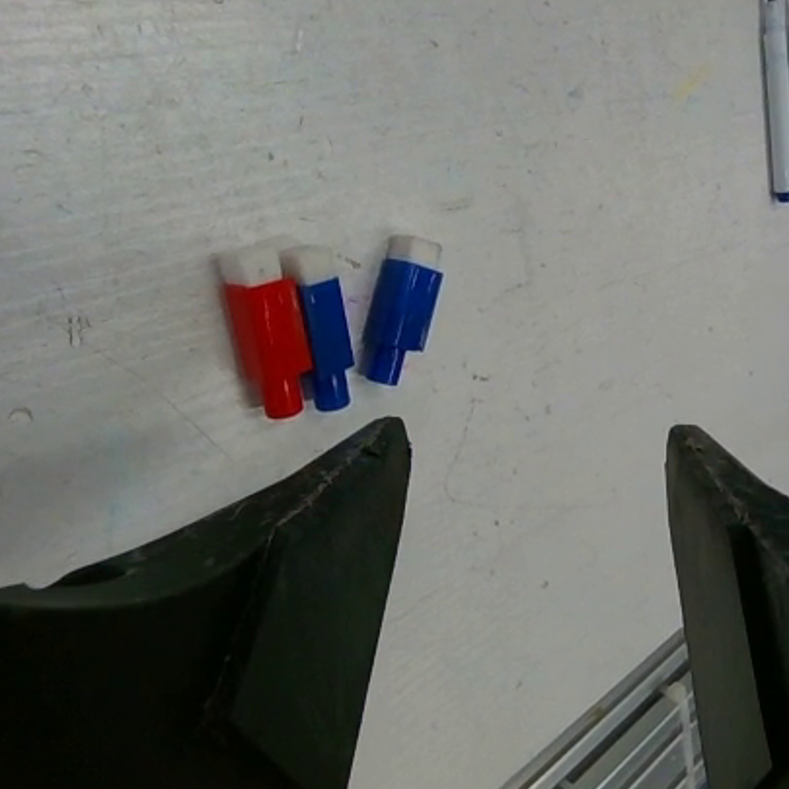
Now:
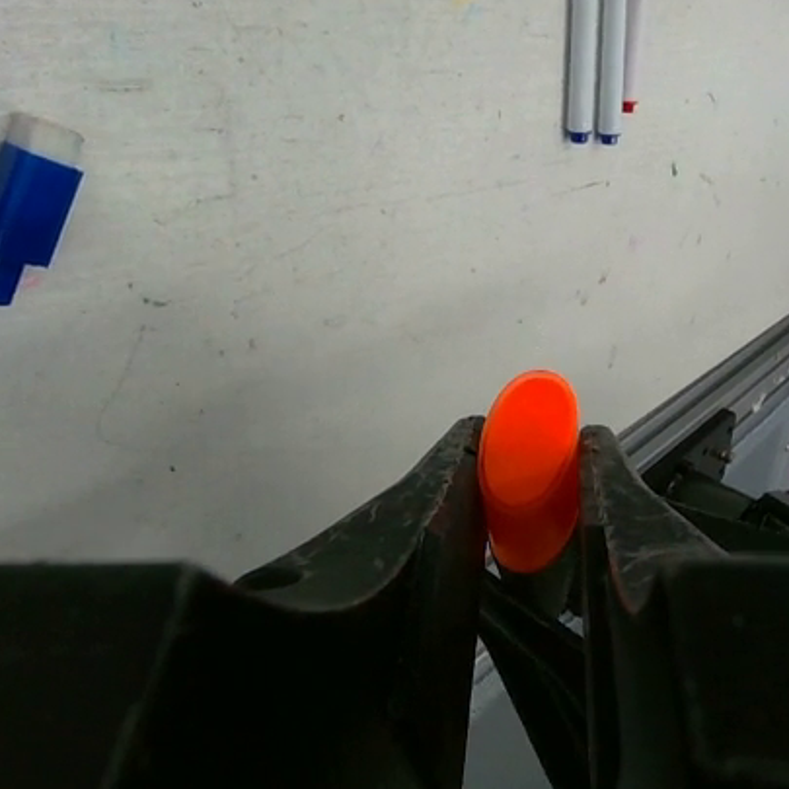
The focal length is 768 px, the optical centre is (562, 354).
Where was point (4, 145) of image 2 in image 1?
[387, 261]
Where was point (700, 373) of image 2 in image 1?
out of view
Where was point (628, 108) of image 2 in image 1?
out of view
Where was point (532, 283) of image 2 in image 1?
[758, 336]
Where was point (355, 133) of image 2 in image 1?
[612, 219]
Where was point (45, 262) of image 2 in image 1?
[422, 347]
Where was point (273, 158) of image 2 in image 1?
[556, 248]
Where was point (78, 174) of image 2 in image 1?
[440, 275]
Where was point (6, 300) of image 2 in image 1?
[395, 382]
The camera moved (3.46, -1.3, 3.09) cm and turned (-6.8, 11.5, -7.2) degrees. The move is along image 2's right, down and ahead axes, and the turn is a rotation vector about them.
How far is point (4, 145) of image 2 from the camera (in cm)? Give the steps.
Same point in image 1: (387, 261)
Lens distortion: too large to triangulate
Estimated depth: about 15.7 cm
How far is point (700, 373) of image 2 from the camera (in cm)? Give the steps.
Same point in image 1: out of view, so can't triangulate
Estimated depth: about 52.5 cm
